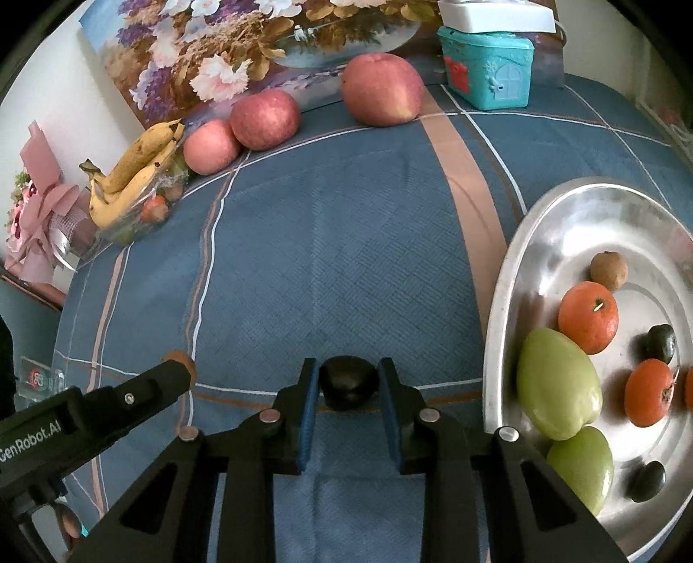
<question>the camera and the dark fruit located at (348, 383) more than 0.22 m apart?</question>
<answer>No.</answer>
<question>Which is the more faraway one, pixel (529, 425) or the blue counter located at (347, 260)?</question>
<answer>That's the blue counter located at (347, 260).</answer>
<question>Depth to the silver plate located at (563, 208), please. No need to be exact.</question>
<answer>Roughly 10 cm.</answer>
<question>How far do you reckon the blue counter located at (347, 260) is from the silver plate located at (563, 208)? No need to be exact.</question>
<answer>13 cm</answer>
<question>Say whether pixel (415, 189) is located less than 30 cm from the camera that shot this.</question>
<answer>Yes.</answer>
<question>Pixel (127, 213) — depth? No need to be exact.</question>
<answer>Close to 24 cm.</answer>
